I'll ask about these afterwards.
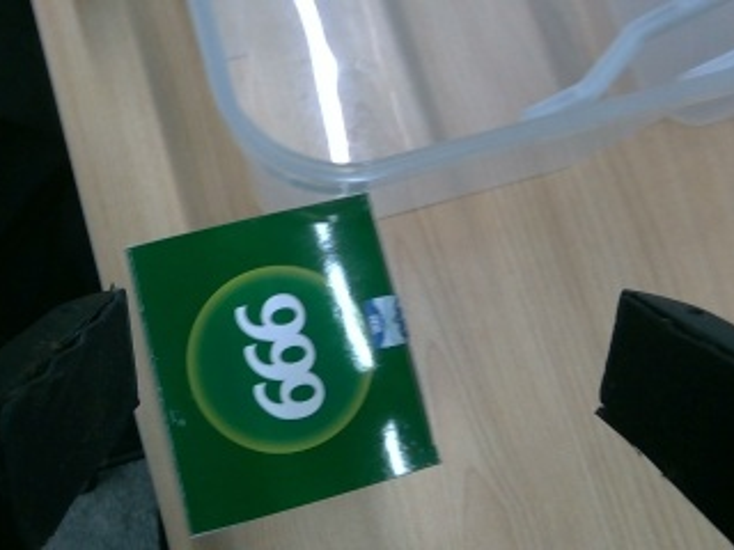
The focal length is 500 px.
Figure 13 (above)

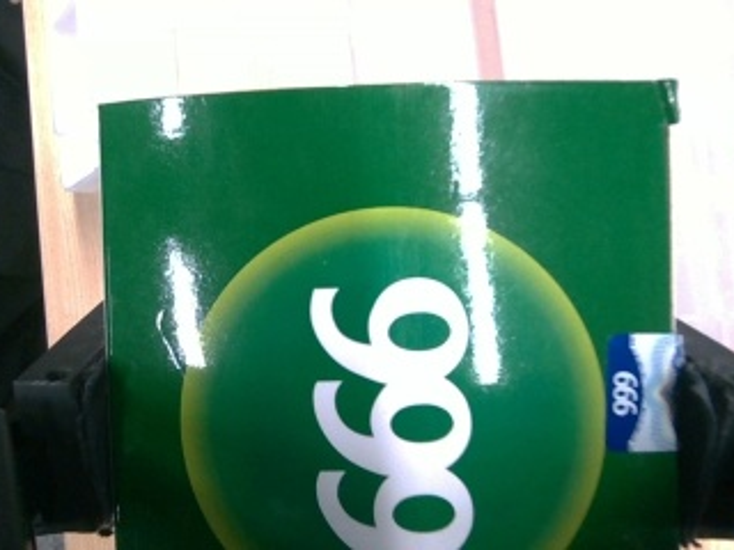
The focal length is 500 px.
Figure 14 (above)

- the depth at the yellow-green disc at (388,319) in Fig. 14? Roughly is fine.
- 7 cm
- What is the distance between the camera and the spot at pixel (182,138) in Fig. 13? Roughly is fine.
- 22 cm
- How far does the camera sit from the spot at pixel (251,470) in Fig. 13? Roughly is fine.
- 14 cm
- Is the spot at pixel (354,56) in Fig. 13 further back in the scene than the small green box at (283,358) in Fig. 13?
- yes
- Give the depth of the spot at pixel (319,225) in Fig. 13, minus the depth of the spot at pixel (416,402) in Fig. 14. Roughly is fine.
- 8 cm
